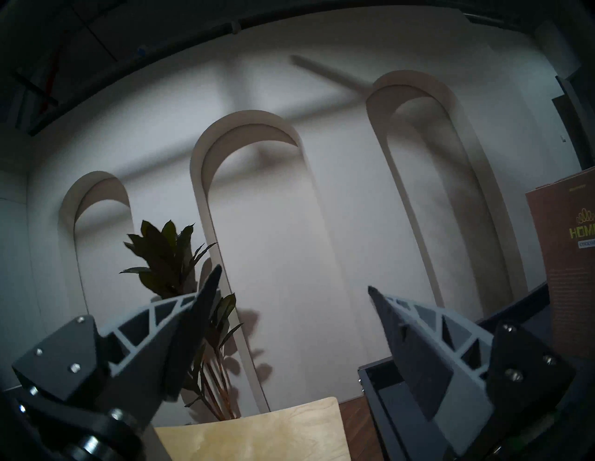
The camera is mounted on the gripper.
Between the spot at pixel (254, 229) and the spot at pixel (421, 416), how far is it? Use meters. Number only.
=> 1.47
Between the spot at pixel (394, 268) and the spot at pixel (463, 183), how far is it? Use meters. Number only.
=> 0.95
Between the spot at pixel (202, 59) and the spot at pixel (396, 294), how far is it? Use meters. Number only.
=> 2.25
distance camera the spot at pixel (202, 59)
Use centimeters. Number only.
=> 160
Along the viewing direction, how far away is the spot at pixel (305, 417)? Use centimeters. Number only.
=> 46
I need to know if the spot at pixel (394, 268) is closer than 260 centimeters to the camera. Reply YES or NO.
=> YES
